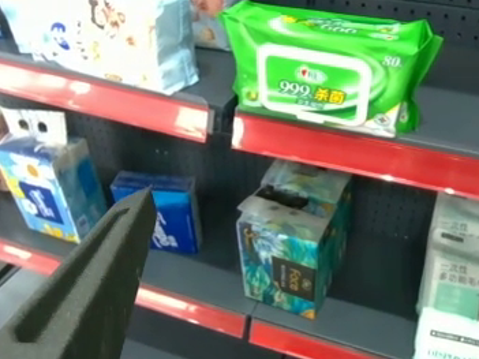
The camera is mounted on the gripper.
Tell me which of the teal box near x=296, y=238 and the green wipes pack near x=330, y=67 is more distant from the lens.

The teal box

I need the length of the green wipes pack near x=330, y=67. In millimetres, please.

188 mm

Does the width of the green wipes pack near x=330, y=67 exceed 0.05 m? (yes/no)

Yes

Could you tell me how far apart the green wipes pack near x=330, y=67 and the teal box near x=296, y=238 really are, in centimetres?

27.7 cm

